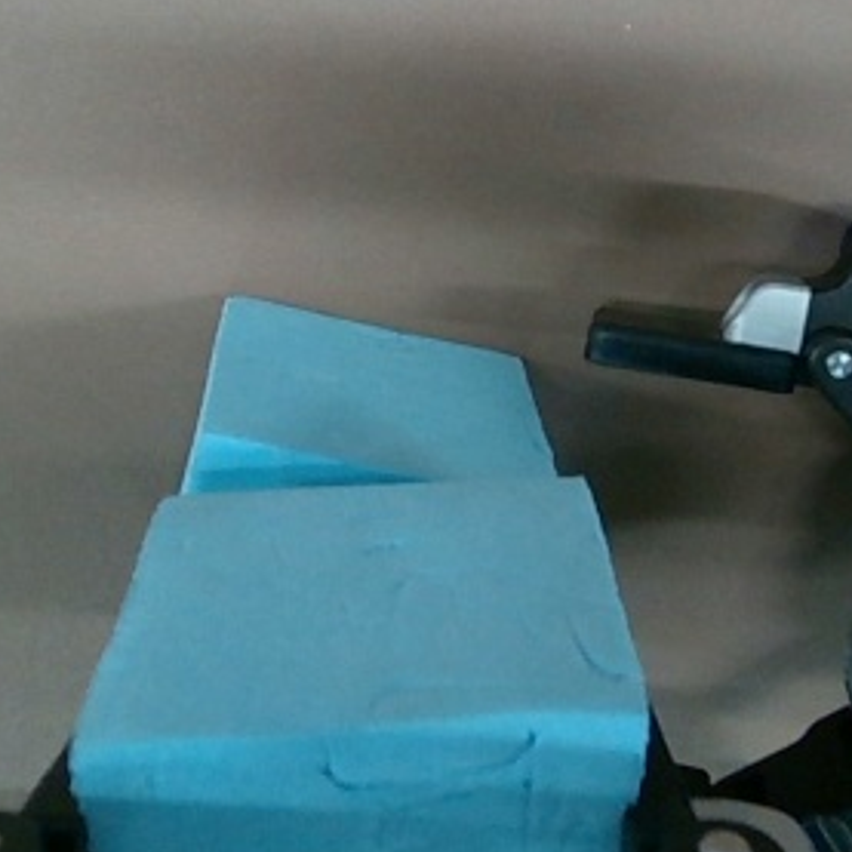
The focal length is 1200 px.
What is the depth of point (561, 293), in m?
0.248
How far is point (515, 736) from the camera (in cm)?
12.7
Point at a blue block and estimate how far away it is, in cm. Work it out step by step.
Position in the image: (364, 733)
Opposite edges: (75, 742), (644, 742)
Span in the image = 644 - 75 = 569 px
Real span: about 6.0 cm
Depth = focal length * real span / span in the image = 1200 * 6.0 / 569 = 12.7 cm
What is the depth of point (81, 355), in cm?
24.3
